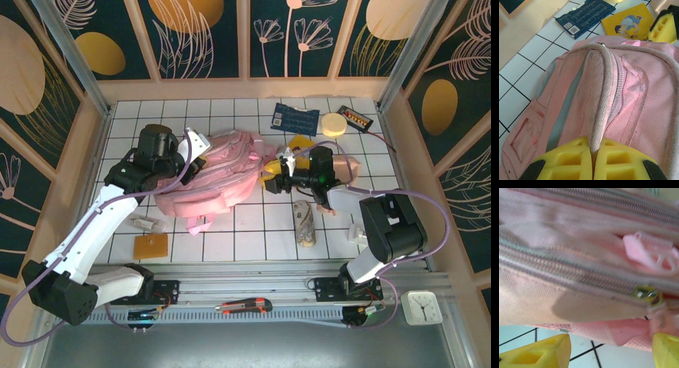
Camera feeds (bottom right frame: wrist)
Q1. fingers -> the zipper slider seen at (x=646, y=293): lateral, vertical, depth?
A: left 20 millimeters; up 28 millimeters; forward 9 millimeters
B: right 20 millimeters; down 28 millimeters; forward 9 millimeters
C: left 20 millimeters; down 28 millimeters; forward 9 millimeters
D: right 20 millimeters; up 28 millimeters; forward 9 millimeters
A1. D: right 20 millimeters; up 28 millimeters; forward 9 millimeters

